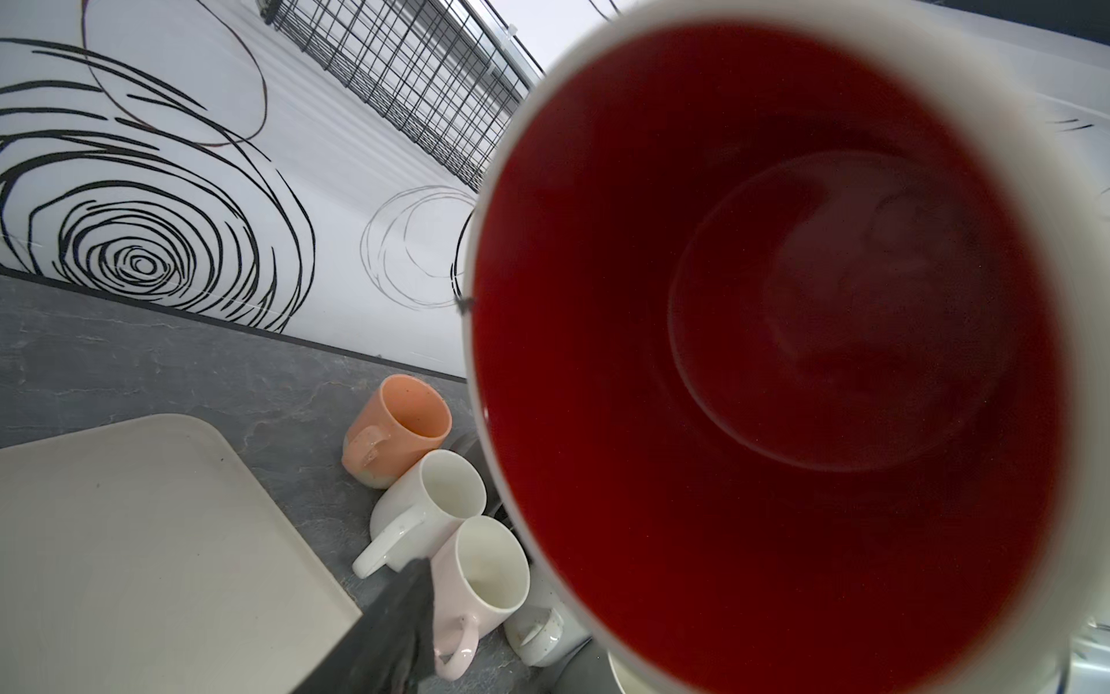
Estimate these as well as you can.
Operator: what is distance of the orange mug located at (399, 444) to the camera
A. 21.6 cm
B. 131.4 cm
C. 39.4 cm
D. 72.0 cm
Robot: C. 39.4 cm
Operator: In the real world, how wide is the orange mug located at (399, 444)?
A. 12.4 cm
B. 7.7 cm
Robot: B. 7.7 cm
